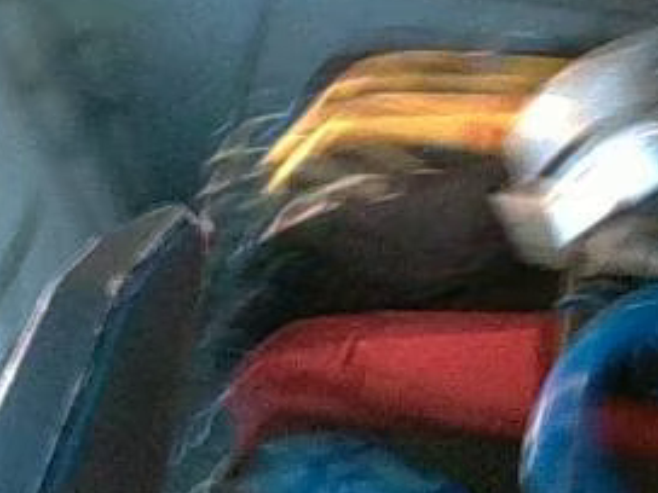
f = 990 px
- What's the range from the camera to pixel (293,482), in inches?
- 38.5 in
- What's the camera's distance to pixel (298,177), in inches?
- 40.2 in
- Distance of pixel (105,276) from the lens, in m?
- 0.091 m
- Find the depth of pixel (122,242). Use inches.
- 3.9 in
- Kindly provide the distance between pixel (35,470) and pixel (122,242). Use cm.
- 3.0 cm
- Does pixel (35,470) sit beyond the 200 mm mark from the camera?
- no
